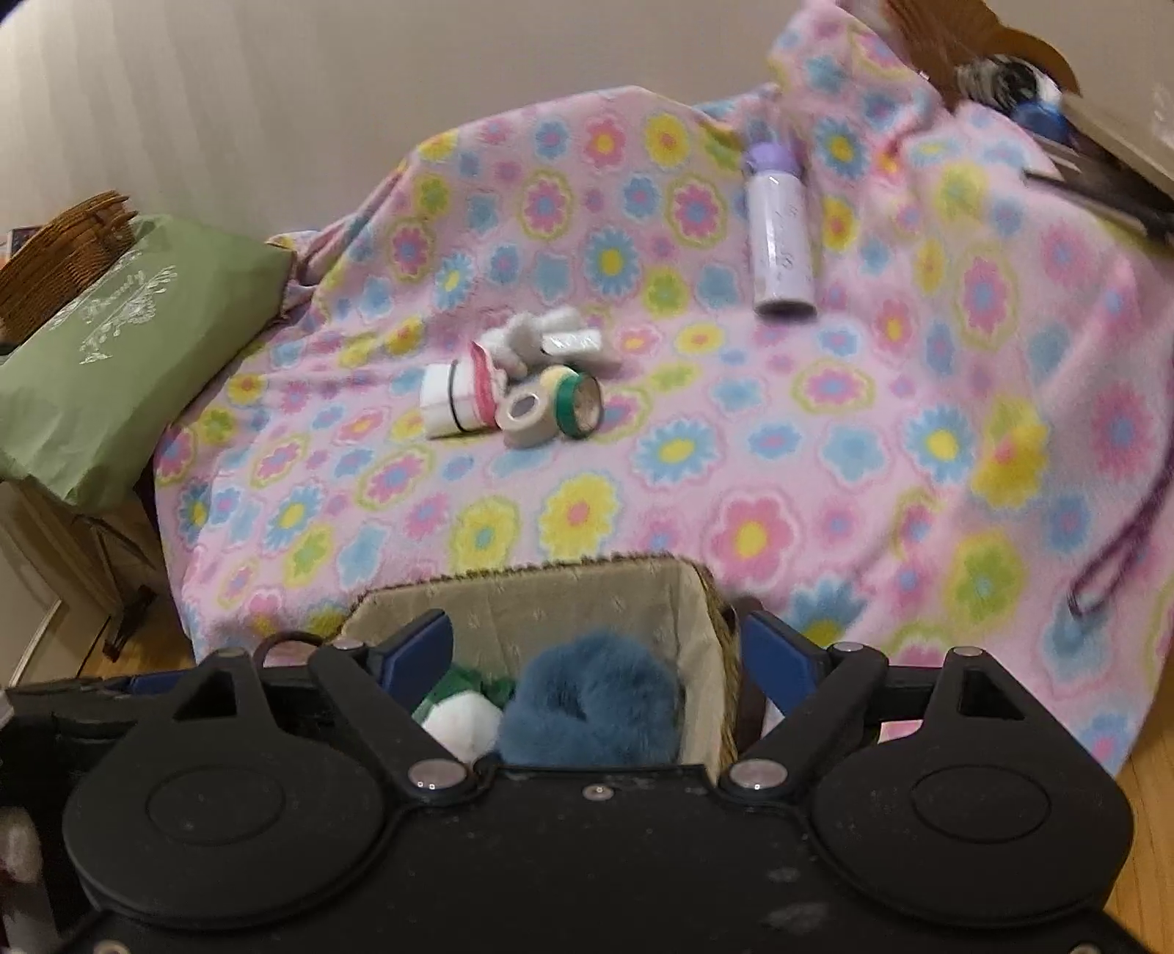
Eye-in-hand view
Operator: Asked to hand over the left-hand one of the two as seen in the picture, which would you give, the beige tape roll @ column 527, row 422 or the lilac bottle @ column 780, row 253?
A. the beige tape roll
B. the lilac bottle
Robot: A.
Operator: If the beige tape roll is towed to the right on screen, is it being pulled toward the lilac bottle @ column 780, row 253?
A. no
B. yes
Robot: B.
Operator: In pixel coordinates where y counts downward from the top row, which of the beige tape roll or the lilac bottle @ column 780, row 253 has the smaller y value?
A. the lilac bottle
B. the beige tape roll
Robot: A.
